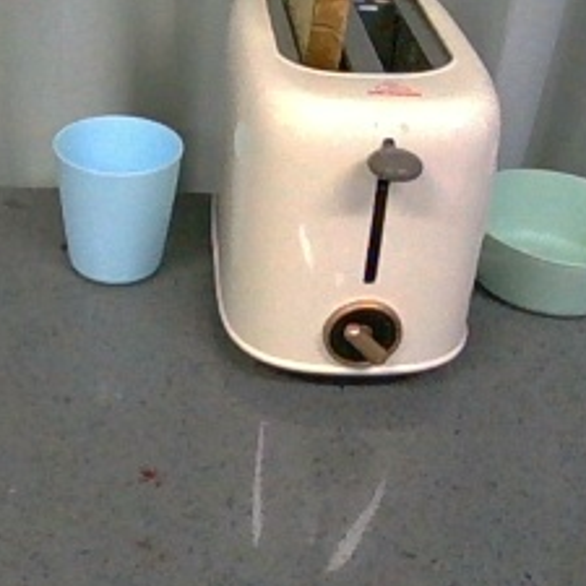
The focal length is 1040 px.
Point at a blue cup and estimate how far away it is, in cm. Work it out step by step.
Position in the image: (118, 235)
Edge pixels: (117, 115), (117, 282)
Size in the image = 282 - 115 = 167 px
Actual size ≈ 10.3 cm
Depth = focal length · actual size / size in the image = 1040 · 10.3 / 167 = 64.1 cm
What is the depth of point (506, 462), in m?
0.513
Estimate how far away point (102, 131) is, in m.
0.642
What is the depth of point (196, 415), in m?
0.536
